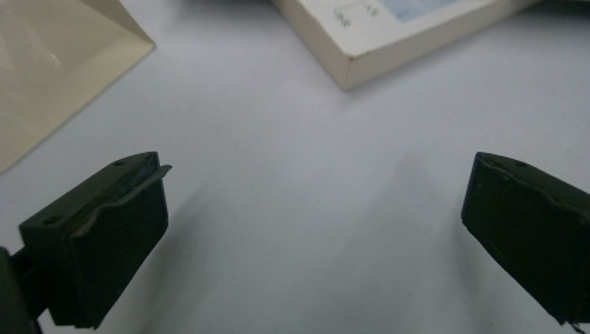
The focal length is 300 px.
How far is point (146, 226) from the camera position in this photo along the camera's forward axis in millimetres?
74

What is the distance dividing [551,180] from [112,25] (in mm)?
178

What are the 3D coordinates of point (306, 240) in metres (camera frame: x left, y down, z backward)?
(-0.004, 0.025, -0.103)

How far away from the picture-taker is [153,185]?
76mm

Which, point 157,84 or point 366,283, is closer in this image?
point 366,283

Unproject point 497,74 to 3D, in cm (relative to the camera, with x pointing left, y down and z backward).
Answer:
(-9.3, -4.2, -13.8)

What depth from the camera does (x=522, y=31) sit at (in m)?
0.151

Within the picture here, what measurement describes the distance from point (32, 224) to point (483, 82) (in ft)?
0.532

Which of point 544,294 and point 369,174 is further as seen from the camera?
point 369,174

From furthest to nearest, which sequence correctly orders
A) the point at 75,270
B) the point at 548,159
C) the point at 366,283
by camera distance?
1. the point at 548,159
2. the point at 366,283
3. the point at 75,270

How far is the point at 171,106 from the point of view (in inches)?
4.94

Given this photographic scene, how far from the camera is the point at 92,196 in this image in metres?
0.061

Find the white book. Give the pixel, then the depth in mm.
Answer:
(390, 35), 122 mm

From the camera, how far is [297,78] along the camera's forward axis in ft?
0.437

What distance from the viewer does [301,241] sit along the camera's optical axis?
4.05 inches

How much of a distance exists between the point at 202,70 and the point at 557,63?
166mm

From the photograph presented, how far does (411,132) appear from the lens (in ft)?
0.403

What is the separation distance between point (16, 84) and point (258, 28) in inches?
4.22
